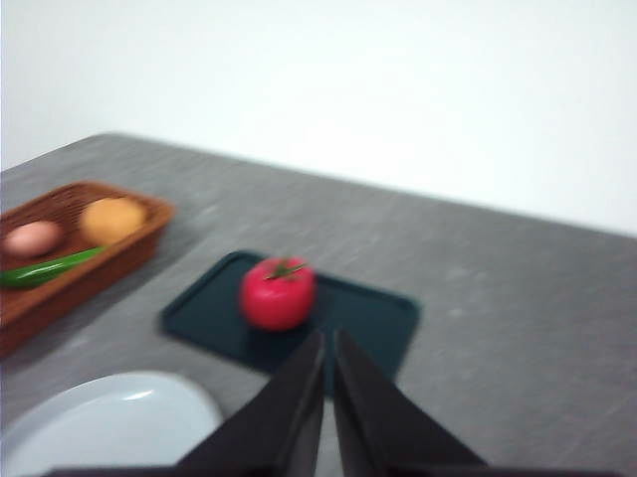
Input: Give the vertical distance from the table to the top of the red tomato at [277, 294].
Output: 7.1 centimetres
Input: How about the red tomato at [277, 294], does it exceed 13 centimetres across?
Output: no
